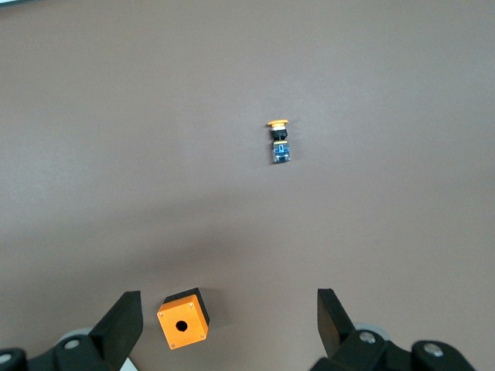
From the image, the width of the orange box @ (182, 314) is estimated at 87 millimeters.
